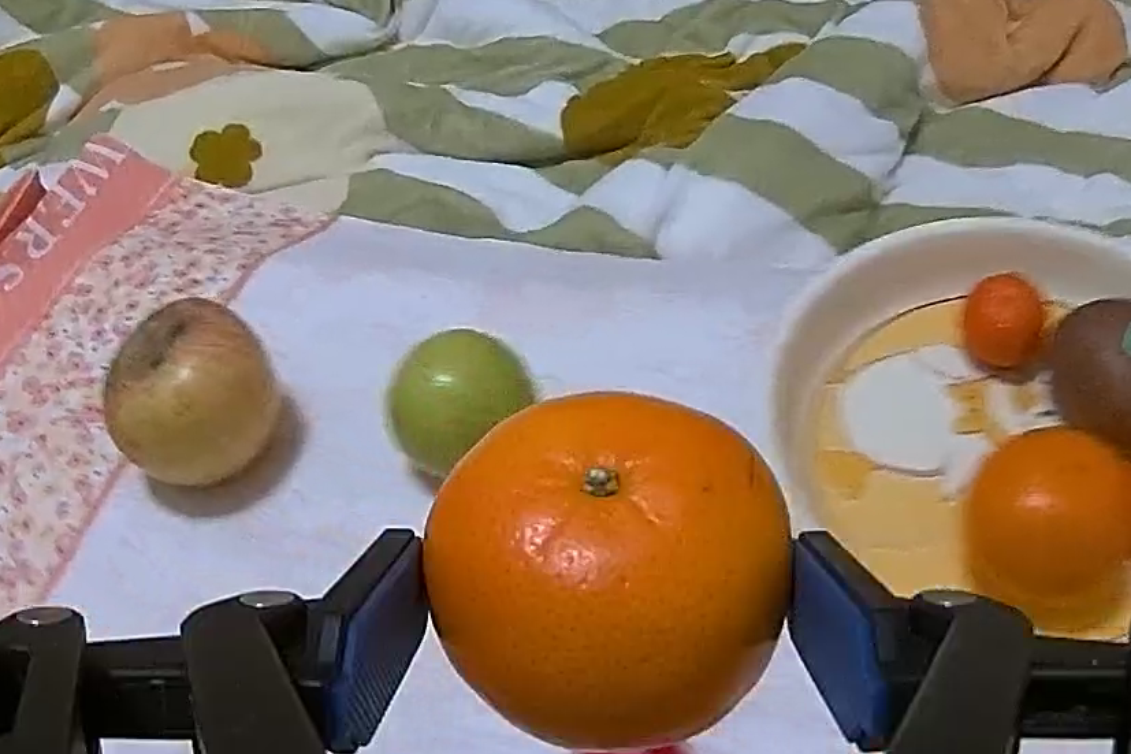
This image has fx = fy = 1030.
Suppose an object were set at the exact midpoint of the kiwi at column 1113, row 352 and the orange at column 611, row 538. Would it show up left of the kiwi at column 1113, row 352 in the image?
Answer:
yes
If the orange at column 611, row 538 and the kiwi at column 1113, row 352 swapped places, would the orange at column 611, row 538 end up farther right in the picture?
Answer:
yes
